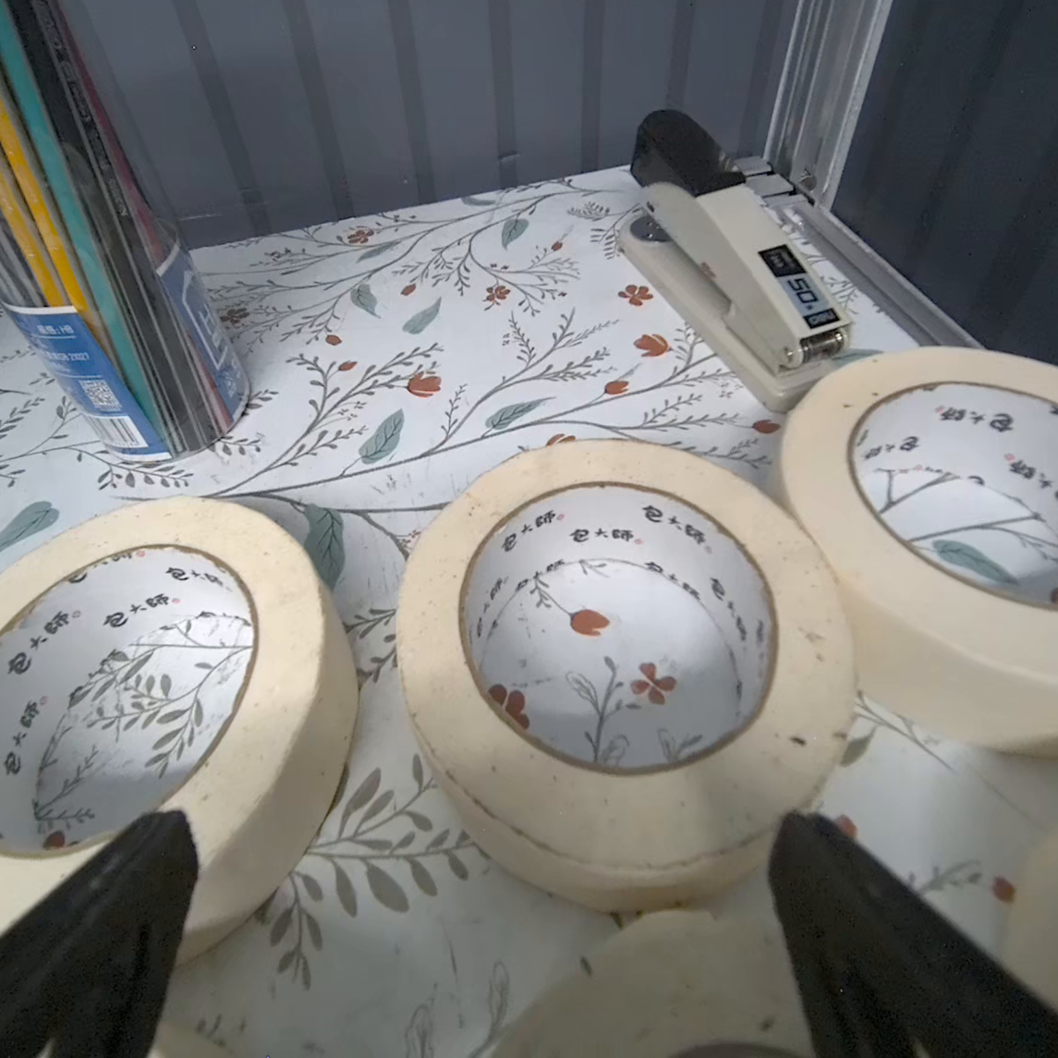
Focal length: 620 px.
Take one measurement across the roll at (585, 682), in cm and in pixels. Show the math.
Physical span: about 11.1 cm
Edge pixels: (416, 734), (837, 606)
Span in pixels = sqrt((837 - 416)^2 + (734 - 606)^2) = 440 px
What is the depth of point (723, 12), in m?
0.391
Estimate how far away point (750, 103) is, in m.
0.421
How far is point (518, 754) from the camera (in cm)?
14.3
